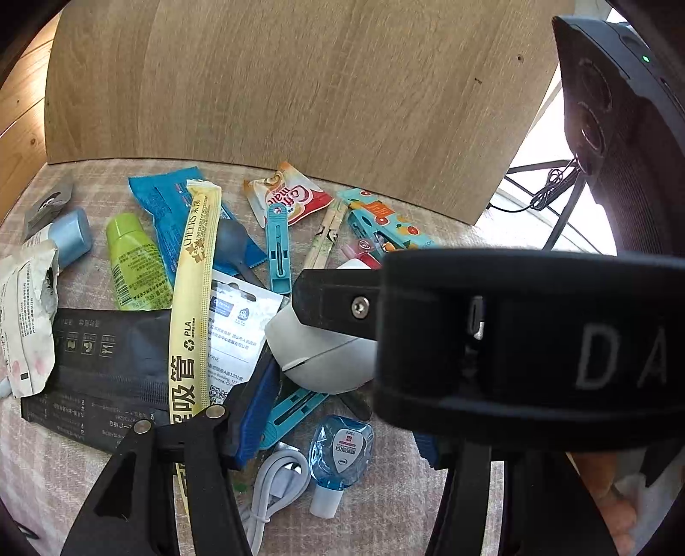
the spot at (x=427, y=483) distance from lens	122 millimeters
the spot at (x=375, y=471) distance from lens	120 millimeters
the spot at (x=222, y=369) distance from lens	110 millimeters
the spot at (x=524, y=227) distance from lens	358 millimeters
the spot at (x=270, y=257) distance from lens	149 millimeters
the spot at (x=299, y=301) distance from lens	89 millimeters
